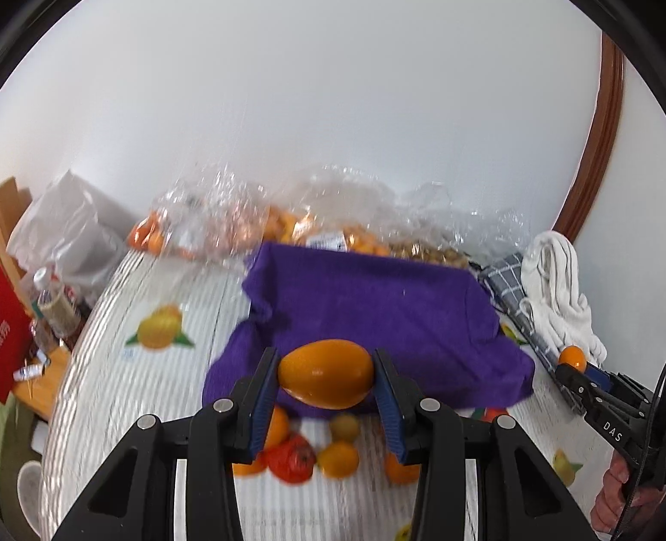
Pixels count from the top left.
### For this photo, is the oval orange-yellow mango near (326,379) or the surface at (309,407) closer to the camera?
oval orange-yellow mango near (326,379)

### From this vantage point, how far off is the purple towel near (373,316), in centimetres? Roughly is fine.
32

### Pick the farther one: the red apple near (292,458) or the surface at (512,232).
surface at (512,232)

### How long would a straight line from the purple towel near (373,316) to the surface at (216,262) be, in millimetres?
222

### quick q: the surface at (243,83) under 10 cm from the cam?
No.

